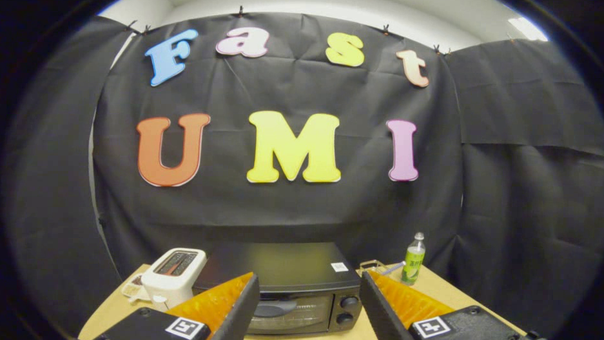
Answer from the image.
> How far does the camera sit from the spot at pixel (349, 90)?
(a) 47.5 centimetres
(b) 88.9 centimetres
b
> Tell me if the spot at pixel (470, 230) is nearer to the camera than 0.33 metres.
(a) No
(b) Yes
a
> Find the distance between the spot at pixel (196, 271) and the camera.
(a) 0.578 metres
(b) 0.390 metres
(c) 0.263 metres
b
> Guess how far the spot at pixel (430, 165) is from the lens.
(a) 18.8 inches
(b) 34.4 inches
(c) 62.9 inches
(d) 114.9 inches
b
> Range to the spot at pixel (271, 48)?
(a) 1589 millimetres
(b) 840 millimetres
b
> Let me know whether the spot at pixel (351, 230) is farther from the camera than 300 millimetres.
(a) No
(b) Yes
b
